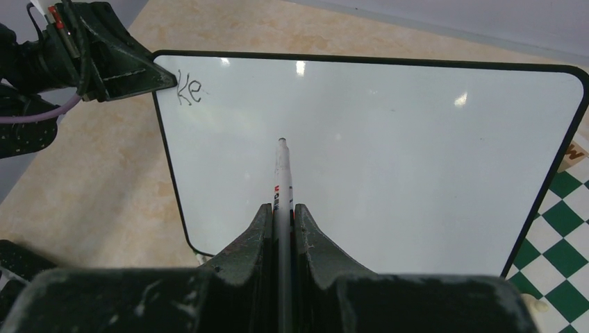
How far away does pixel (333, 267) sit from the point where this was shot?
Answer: 7.3 centimeters
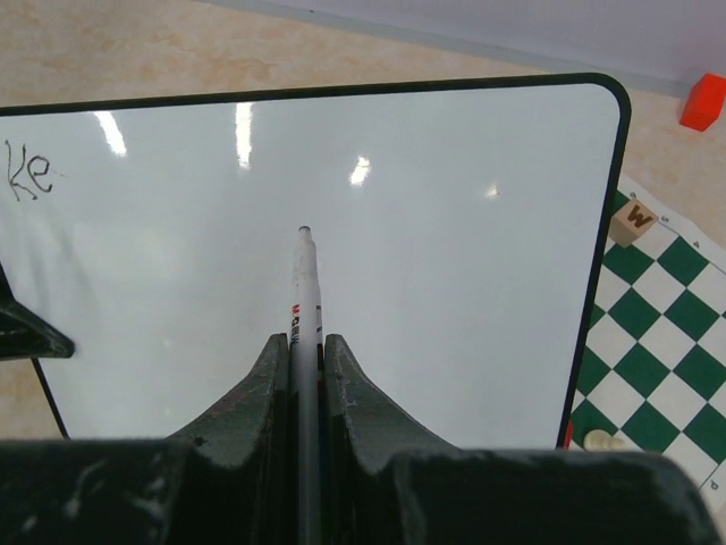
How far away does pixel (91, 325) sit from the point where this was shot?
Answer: 35.1 centimeters
